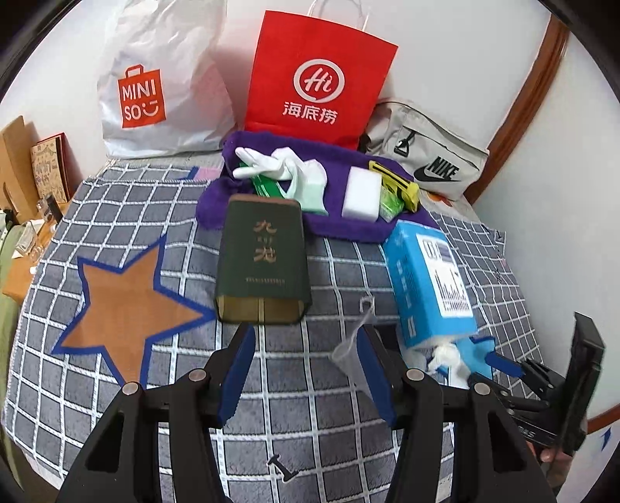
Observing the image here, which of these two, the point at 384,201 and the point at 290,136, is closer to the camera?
the point at 384,201

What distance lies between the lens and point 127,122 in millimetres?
239

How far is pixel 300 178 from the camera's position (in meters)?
0.320

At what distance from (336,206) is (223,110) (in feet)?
0.850

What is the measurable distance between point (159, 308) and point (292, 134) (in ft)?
1.212

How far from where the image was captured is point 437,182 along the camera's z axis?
46.8 centimetres

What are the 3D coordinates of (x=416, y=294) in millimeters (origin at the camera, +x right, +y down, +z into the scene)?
(124, 28, 246)

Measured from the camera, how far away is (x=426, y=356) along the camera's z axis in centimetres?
25.5

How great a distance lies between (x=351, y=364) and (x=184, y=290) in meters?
0.187

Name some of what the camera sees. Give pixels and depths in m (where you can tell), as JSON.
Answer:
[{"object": "Miniso bag", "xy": [154, 81]}, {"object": "purple towel", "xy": [341, 163], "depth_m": 0.428}, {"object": "red paper bag", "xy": [318, 77], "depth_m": 0.303}, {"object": "dark green box", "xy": [263, 263], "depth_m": 0.195}, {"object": "small clear funnel", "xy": [352, 341]}, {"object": "white glove", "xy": [267, 163], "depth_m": 0.326}]

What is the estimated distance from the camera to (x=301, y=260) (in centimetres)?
20.8

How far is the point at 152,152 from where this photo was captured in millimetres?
311

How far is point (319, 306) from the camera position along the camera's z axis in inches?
10.11

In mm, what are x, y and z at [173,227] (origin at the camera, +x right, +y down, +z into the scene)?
(-165, -52, 262)

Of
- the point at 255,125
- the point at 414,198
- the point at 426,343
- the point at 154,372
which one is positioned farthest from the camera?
the point at 255,125

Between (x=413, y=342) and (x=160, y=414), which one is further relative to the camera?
(x=413, y=342)

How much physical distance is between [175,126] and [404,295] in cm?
40.7

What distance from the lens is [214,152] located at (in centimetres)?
37.1
